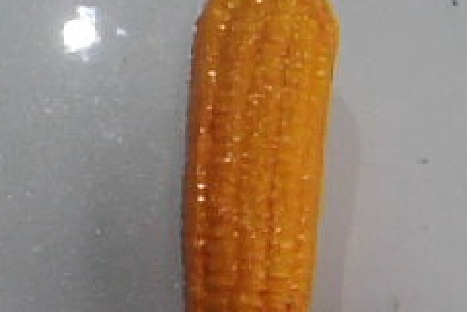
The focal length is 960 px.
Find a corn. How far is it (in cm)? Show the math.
Location: (263, 41)
Edges: (185, 180), (321, 194)
Apparent span = √((321 − 185)² + (194 − 180)²) = 137 px
Physical span ≈ 4.1 cm
Depth = focal length × physical span ÷ apparent span = 960 × 4.1 ÷ 137 = 28.7 cm
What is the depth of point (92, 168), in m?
0.32
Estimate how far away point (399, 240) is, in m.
0.32
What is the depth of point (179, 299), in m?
0.31
